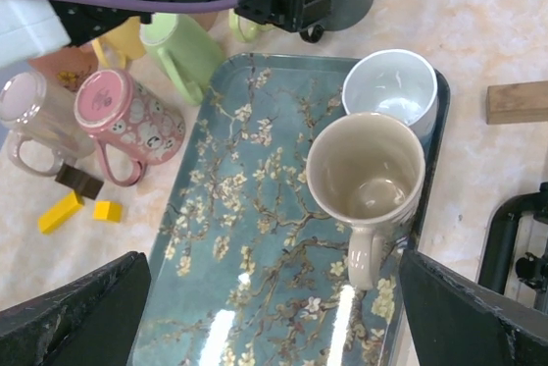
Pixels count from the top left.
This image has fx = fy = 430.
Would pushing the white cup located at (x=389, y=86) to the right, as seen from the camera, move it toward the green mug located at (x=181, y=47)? no
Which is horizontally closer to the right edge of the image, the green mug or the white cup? the white cup
